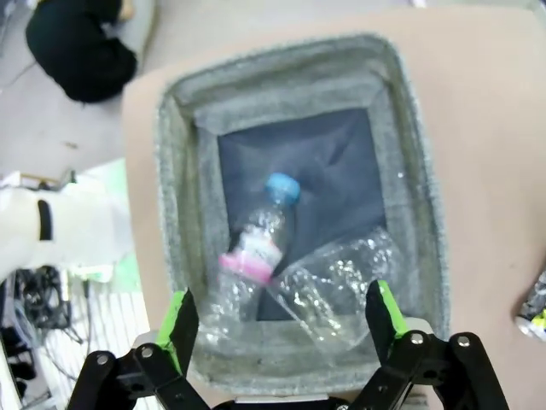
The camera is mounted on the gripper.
Which is nearer to us in this shot, the bottle near (257, 248) or the point at (153, 286)? Reply in plain English. I'd say the bottle near (257, 248).
What's the camera's distance to the point at (153, 12), in cm? Reply in plain English. Close to 135.6 cm.
For the log: distance between the bottle near (257, 248) and the point at (474, 216), in cm? Reply in plain English. The distance is about 22.3 cm.
